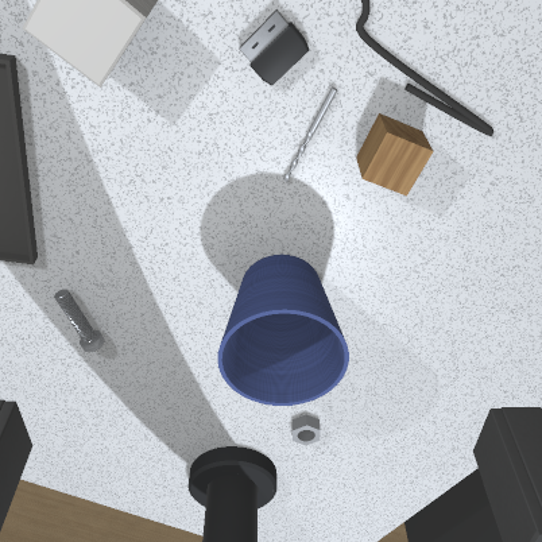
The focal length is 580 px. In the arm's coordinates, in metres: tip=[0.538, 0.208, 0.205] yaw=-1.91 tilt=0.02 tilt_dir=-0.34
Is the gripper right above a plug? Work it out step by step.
Plug: pixel (274, 47)
Where the gripper would land: (262, 48)
Error right in the picture ≈ 0.007 m
Error up in the picture ≈ 0.000 m
Picture right, in the arm's axes = (cos(yaw), sin(yaw)) = (cos(-1.91), sin(-1.91)) = (-0.333, -0.943)
Picture up, in the arm's axes = (-sin(yaw), cos(yaw)) = (0.943, -0.333)
Move = error right × picture right + error up × picture up = 0.007 × (-0.333, -0.943) + 0.000 × (0.943, -0.333) = (-0.002, -0.007) m
New position = tip + move = (0.538, 0.208) + (-0.002, -0.007) = (0.536, 0.201) m
Length of the move = √((-0.002)² + (-0.007)²) = 0.007 m
Lined up (within 0.02 m)? 0.007 < 0.02, so yes
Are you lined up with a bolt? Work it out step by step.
Bolt: pixel (80, 321)
Where the gripper would land: (262, 48)
Error right in the picture ≈ -0.138 m
Error up in the picture ≈ -0.203 m
Picture right, in the arm's axes = (cos(yaw), sin(yaw)) = (cos(-1.91), sin(-1.91)) = (-0.333, -0.943)
Picture up, in the arm's axes = (-sin(yaw), cos(yaw)) = (0.943, -0.333)
Move = error right × picture right + error up × picture up = -0.138 × (-0.333, -0.943) + (-0.203) × (0.943, -0.333) = (-0.145, 0.198) m
New position = tip + move = (0.538, 0.208) + (-0.145, 0.198) = (0.393, 0.406) m
Length of the move = √((-0.145)² + 0.198²) = 0.245 m
Lined up (within 0.02 m)? 0.245 ≥ 0.02, so no
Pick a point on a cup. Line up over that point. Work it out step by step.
Cup: pixel (282, 341)
Where the gripper would land: (262, 48)
Error right in the picture ≈ 0.020 m
Error up in the picture ≈ -0.207 m
Picture right, in the arm's axes = (cos(yaw), sin(yaw)) = (cos(-1.91), sin(-1.91)) = (-0.333, -0.943)
Picture up, in the arm's axes = (-sin(yaw), cos(yaw)) = (0.943, -0.333)
Move = error right × picture right + error up × picture up = 0.020 × (-0.333, -0.943) + (-0.207) × (0.943, -0.333) = (-0.202, 0.050) m
New position = tip + move = (0.538, 0.208) + (-0.202, 0.050) = (0.336, 0.258) m
Length of the move = √((-0.202)² + 0.050²) = 0.208 m
Lined up before the move (within 0.02 m)? 0.208 ≥ 0.02, so no
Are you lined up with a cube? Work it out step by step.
Cube: pixel (88, 31)
Where the gripper would land: (262, 48)
Error right in the picture ≈ -0.088 m
Error up in the picture ≈ 0.015 m
Picture right, in the arm's axes = (cos(yaw), sin(yaw)) = (cos(-1.91), sin(-1.91)) = (-0.333, -0.943)
Picture up, in the arm's axes = (-sin(yaw), cos(yaw)) = (0.943, -0.333)
Move = error right × picture right + error up × picture up = -0.088 × (-0.333, -0.943) + 0.015 × (0.943, -0.333) = (0.043, 0.078) m
New position = tip + move = (0.538, 0.208) + (0.043, 0.078) = (0.581, 0.286) m
Length of the move = √(0.043² + 0.078²) = 0.089 m
Lined up (within 0.02 m)? 0.089 ≥ 0.02, so no
